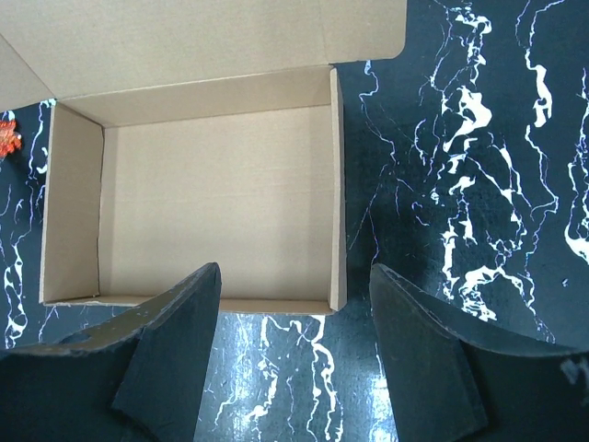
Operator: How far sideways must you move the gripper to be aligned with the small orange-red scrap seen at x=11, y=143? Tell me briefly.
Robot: About 12.8 inches left, I think.
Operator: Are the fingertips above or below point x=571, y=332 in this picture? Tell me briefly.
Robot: In the picture, the fingertips are above point x=571, y=332.
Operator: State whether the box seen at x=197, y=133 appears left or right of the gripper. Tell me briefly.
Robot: Left.
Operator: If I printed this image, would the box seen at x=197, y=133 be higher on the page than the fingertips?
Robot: Yes.
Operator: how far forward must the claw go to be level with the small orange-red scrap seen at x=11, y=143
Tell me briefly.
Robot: Around 10.0 inches forward.
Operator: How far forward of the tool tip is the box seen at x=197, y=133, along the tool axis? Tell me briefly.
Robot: Still 8.6 inches.
